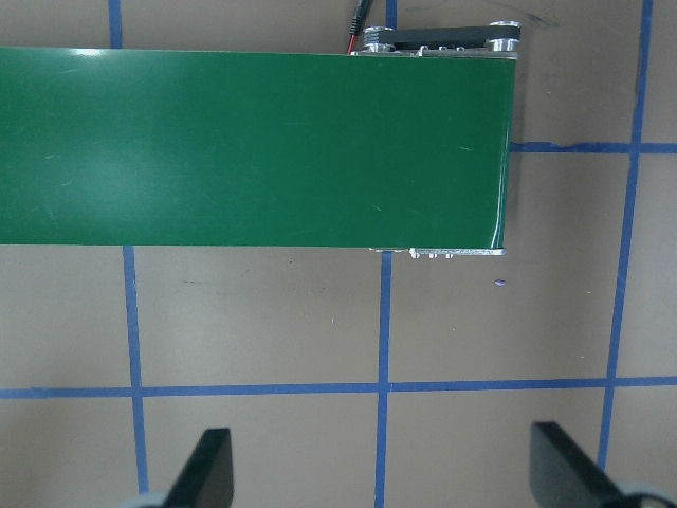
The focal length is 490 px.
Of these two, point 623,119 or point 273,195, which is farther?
point 623,119

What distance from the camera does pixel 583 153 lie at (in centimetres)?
46.5

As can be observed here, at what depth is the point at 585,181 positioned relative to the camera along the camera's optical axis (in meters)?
0.470

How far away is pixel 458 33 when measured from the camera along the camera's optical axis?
0.382 meters

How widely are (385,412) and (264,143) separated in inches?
11.57

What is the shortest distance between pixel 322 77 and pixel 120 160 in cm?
16.9

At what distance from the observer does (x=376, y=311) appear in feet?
1.577

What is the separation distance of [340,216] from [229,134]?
0.352ft

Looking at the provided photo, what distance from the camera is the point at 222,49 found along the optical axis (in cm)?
43.1

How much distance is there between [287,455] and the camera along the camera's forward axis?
1.647 ft

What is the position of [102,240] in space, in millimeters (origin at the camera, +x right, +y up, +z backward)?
(-190, 10, -386)

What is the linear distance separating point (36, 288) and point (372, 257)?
318 millimetres

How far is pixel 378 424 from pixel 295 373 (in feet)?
0.334

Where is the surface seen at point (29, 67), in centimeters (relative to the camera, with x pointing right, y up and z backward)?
(-23.4, 13.9, -36.3)

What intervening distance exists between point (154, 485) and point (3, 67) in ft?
1.330

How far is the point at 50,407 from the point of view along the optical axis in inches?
18.87

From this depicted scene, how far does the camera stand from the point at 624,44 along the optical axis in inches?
17.72

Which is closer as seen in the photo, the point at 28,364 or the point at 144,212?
the point at 144,212

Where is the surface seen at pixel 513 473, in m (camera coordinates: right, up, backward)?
(0.182, -0.235, -0.520)

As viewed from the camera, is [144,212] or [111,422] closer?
[144,212]

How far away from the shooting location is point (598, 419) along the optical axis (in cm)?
51.5

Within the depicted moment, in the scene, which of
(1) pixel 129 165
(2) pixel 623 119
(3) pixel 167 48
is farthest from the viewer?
(2) pixel 623 119

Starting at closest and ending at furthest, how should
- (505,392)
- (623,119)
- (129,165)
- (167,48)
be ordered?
(129,165) → (167,48) → (623,119) → (505,392)
